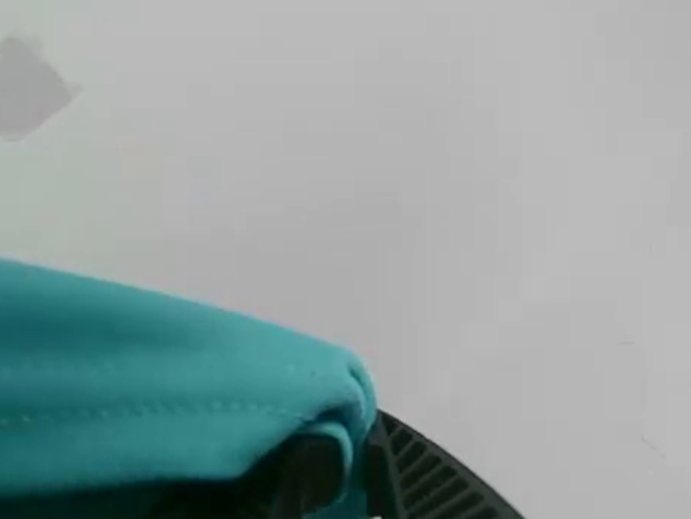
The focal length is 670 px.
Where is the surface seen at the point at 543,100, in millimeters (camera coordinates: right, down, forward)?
(143, -115, 487)

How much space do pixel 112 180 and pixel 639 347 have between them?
0.391m

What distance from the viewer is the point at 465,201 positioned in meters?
0.480

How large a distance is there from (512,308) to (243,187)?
21.0cm

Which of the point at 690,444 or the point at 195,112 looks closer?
the point at 690,444

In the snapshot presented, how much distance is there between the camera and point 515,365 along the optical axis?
0.459m

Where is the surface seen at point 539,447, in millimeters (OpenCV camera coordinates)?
(133, 129, 449)

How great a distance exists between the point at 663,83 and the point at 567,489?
29.8 centimetres

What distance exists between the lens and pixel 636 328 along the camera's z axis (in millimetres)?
457

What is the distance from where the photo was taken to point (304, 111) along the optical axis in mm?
499

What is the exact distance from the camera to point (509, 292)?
0.467 m

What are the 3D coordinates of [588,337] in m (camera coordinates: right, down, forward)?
(0.169, 0.054, 0.458)

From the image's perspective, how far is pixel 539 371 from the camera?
1.500ft

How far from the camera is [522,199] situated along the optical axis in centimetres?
47.7

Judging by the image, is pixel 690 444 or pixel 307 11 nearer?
pixel 690 444

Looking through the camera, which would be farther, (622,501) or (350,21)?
(350,21)

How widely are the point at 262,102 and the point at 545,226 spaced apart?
222mm

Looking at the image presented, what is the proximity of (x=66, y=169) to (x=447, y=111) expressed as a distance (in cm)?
27.7

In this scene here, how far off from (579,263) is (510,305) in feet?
0.188

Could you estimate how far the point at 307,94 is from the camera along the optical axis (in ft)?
1.644

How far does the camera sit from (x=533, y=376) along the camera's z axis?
457 millimetres
